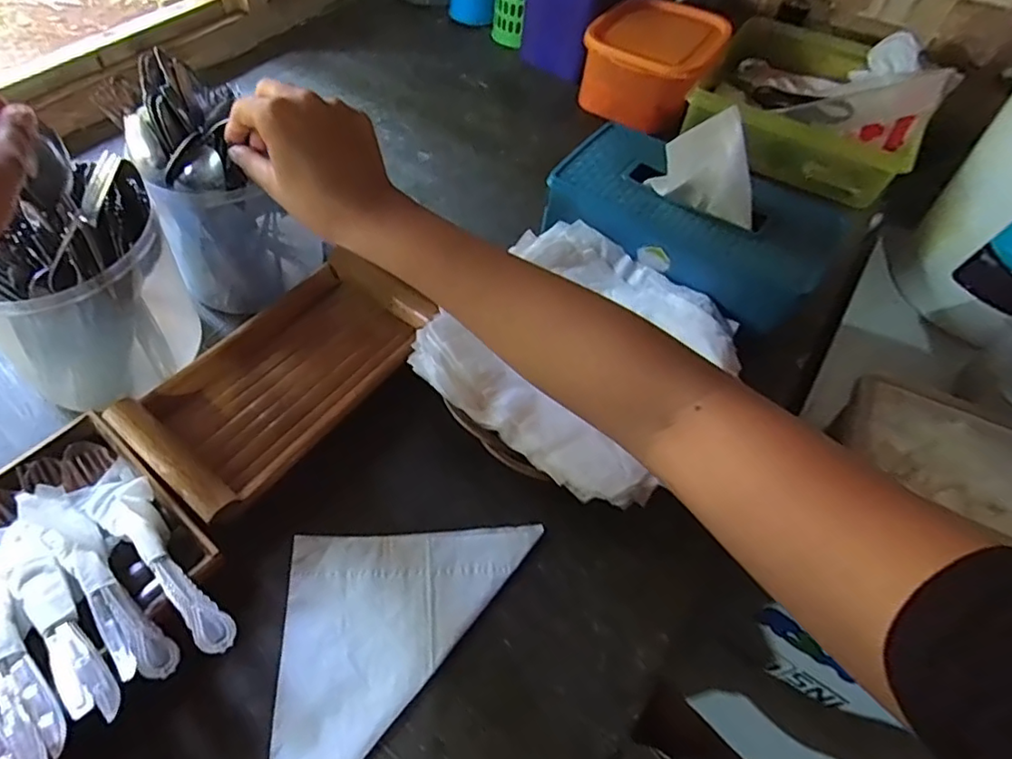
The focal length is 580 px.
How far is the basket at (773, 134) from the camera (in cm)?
70.7
